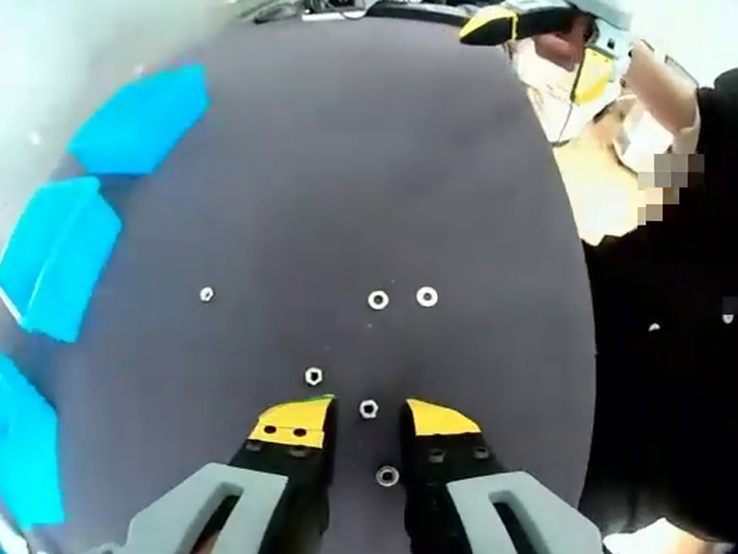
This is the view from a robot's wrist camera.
| pixel x=201, y=167 depth from viewpoint | 211mm |
| distance camera to pixel x=284, y=343 | 148mm |
| closer: pixel x=575, y=343 or pixel x=617, y=227 | Pixel x=575, y=343 |
| farther from lens, pixel x=362, y=495 or pixel x=403, y=80 | Pixel x=403, y=80 |
| pixel x=403, y=305 camera range | 157mm |
| 3D dist pixel x=403, y=80 to pixel x=362, y=495 | 354mm |
| distance between pixel x=575, y=343 and pixel x=201, y=167 | 305mm |
